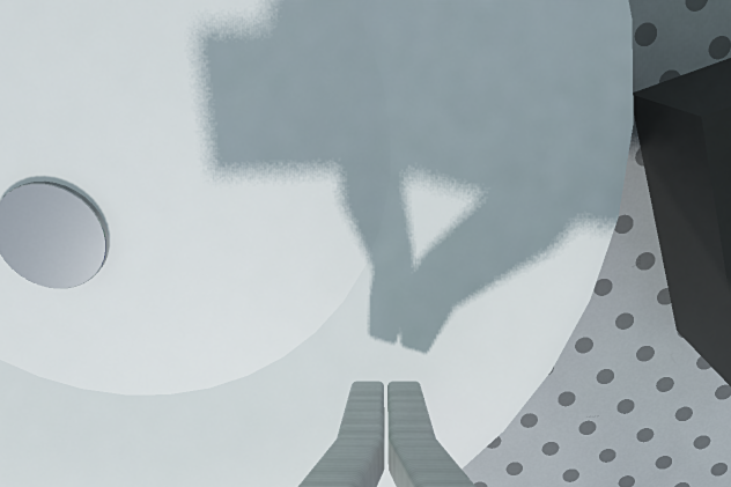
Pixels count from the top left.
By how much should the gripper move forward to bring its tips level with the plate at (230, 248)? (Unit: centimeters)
around 2.1 centimeters
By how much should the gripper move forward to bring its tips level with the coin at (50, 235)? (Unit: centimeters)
around 1.8 centimeters
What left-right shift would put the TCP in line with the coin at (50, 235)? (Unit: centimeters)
left by 7.4 centimeters
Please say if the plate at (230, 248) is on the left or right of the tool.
left
